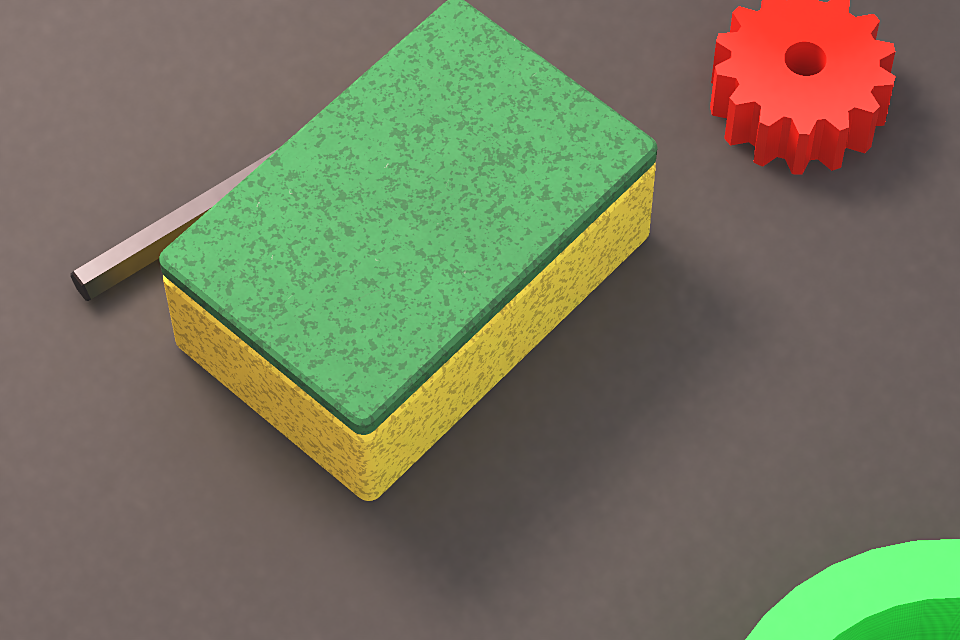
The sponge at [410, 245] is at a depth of 56.9 centimetres.
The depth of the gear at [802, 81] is 61.5 centimetres.
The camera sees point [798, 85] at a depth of 61.4 centimetres.
